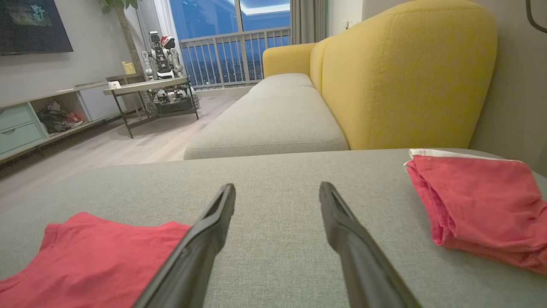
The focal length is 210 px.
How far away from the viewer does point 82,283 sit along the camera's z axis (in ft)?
0.603

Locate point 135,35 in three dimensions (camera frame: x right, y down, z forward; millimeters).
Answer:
(-2027, -1985, 3014)

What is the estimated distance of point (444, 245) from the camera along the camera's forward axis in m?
0.211

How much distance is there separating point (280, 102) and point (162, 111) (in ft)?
7.691

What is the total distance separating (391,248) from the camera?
22.7 cm

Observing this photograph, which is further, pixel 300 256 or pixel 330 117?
pixel 330 117

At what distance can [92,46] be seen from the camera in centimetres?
251.8

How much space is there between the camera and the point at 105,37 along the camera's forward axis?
8.826 ft

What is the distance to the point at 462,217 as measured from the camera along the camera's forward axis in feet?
0.662

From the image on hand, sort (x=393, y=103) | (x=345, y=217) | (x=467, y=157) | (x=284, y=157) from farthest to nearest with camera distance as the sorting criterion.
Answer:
1. (x=393, y=103)
2. (x=284, y=157)
3. (x=467, y=157)
4. (x=345, y=217)

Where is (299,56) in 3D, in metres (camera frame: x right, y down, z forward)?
(0.307, -1.396, 2.557)

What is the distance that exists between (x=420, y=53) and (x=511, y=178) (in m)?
0.360

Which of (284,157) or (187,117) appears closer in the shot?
(284,157)

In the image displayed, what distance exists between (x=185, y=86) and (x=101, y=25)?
4.227 ft

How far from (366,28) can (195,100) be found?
2803 millimetres

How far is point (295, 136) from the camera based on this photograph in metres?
0.672

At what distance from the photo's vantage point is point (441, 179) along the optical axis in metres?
0.250
